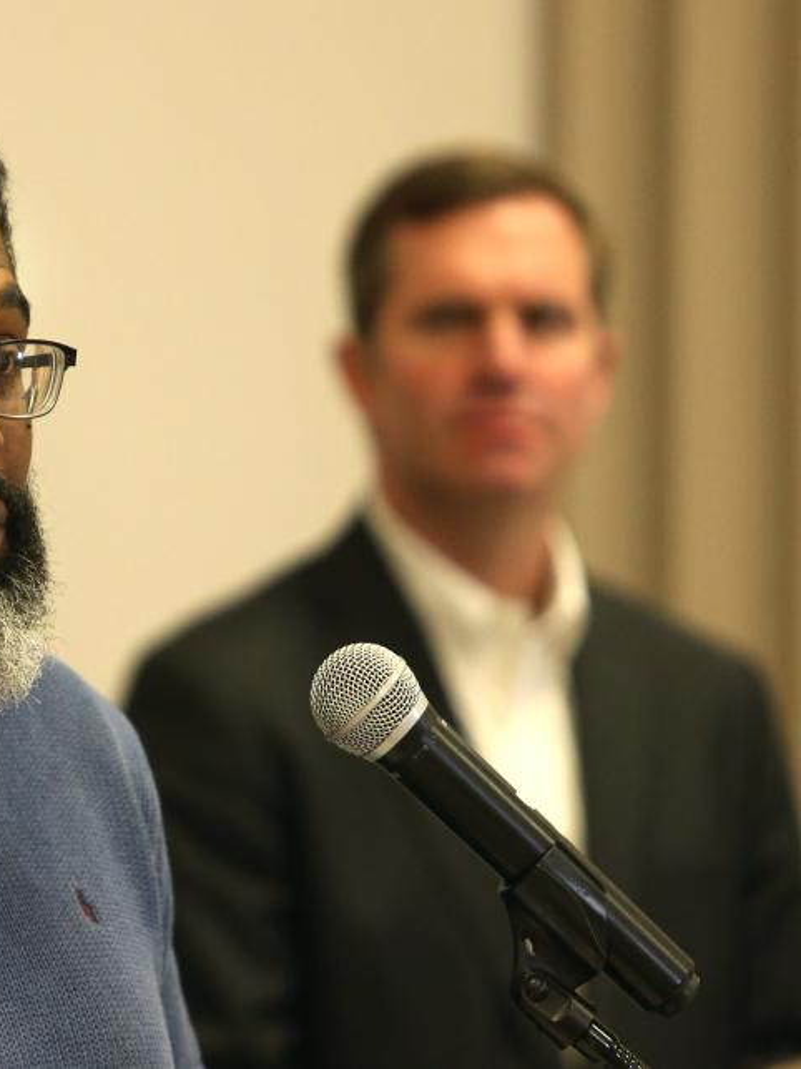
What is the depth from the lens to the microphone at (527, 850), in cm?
351.7
